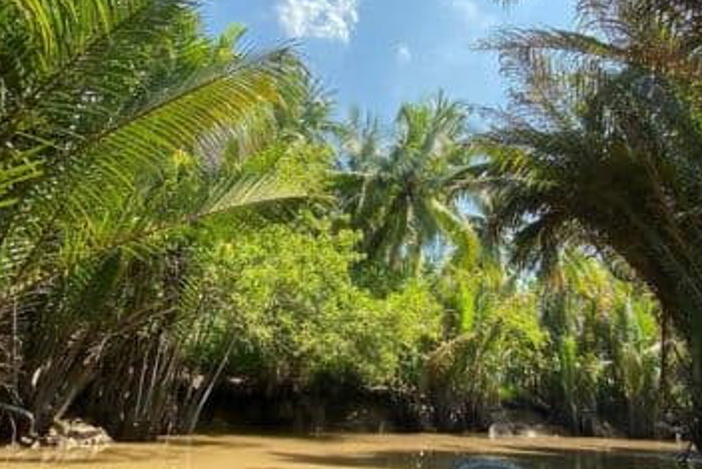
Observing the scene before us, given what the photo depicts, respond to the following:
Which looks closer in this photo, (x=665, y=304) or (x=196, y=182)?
(x=196, y=182)

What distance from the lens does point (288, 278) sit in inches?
528

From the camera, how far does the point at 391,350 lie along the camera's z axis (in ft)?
56.7

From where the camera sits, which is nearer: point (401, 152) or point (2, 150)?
point (2, 150)

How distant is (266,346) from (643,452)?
8163mm

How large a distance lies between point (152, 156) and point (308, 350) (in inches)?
339

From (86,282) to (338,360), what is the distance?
25.8 feet

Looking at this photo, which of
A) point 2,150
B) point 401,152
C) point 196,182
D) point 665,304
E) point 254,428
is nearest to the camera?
point 2,150

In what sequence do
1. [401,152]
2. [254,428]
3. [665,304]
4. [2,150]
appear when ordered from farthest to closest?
[401,152] → [254,428] → [665,304] → [2,150]

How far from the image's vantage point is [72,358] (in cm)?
1167

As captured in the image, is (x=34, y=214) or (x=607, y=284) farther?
(x=607, y=284)

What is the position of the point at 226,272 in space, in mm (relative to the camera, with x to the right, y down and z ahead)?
(-1966, 615, 12624)

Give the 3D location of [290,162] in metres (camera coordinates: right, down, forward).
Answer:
(-0.97, -1.16, 12.80)

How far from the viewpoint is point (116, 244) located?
8.49 metres

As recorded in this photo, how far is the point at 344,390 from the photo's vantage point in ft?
70.1

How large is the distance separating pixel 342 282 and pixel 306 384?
5.70 metres

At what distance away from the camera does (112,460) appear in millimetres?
10265

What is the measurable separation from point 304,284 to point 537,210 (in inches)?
169

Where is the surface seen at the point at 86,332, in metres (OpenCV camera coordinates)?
(-3.73, 1.40, 11.42)

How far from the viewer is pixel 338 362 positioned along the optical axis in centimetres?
1746

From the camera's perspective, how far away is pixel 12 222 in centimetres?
762

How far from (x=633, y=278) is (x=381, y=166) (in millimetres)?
11265

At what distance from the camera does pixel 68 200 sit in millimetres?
7646
